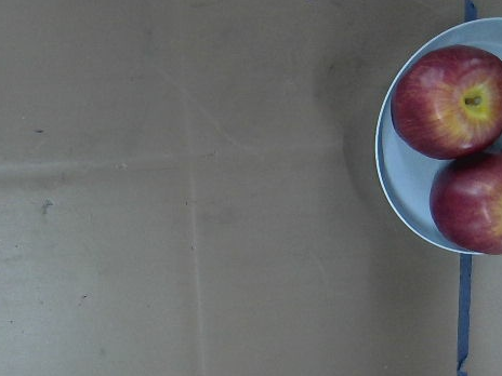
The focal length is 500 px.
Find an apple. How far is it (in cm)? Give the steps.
Location: (454, 99)
Endpoints: (415, 62), (493, 141)
Apparent size = sqrt((493 - 415)^2 + (141 - 62)^2) = 111 px
Physical size: about 7.7 cm
Depth = focal length * physical size / apparent size = 500 * 7.7 / 111 = 34.7 cm
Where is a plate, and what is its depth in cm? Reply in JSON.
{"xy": [407, 172], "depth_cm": 40.7}
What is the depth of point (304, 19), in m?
0.395
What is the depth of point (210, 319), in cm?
43.4
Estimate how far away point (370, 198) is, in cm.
42.0
